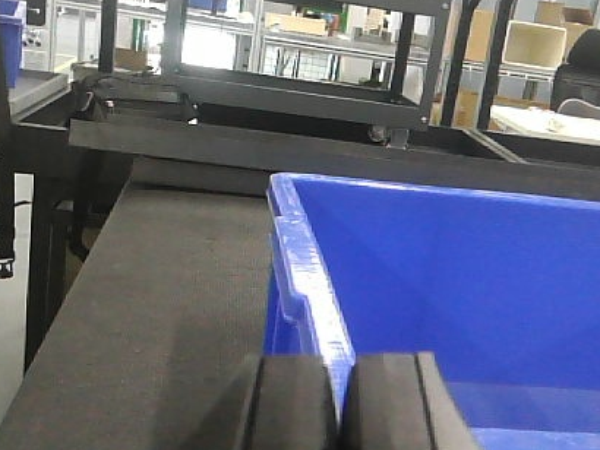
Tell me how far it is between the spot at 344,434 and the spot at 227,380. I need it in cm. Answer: 51.1 cm
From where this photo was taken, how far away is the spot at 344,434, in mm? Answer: 97 mm
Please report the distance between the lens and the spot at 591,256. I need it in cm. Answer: 58.8 cm
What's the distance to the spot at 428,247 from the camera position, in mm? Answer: 569 mm
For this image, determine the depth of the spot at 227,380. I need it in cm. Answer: 59.4 cm
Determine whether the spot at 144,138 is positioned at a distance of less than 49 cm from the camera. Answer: nope
